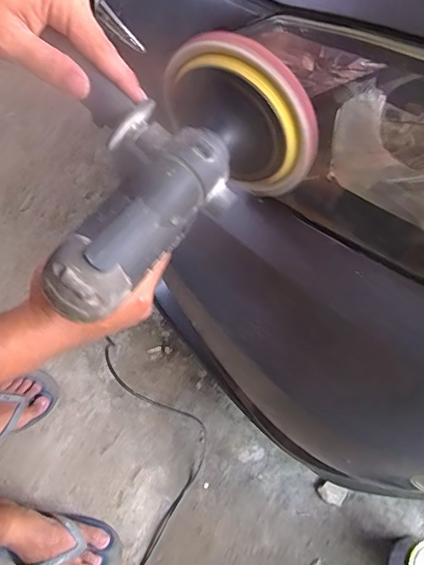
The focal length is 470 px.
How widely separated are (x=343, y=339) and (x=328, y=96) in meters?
0.219

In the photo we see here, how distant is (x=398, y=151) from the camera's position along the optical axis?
42.8 cm

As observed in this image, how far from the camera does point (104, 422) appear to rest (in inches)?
42.49

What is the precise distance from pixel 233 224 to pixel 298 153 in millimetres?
122

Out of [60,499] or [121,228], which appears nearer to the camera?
[121,228]

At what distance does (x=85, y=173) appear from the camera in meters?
1.364

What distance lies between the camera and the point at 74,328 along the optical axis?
0.381 metres

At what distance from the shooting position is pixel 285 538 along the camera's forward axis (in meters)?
0.964

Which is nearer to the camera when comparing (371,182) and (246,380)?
(371,182)

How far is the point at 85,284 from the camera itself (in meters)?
0.304

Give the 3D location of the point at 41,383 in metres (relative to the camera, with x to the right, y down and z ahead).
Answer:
(-0.391, 0.231, 1.085)

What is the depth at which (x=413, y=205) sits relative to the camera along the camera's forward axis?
0.454m

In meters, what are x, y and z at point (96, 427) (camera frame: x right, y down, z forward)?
(-0.260, 0.326, 1.074)

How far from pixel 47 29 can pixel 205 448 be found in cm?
90.1

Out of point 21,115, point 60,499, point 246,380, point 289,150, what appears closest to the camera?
point 289,150

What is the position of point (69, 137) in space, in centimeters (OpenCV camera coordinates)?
(-43.8, -44.7, 141.3)

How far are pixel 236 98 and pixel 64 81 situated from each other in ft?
0.424

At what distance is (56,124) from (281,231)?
1.227m

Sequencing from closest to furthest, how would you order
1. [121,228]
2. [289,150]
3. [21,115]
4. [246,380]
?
[121,228], [289,150], [246,380], [21,115]

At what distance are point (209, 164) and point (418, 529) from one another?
943 mm

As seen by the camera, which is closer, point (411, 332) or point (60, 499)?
point (411, 332)

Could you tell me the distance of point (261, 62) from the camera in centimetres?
32.9

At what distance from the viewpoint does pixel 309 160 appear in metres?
0.380
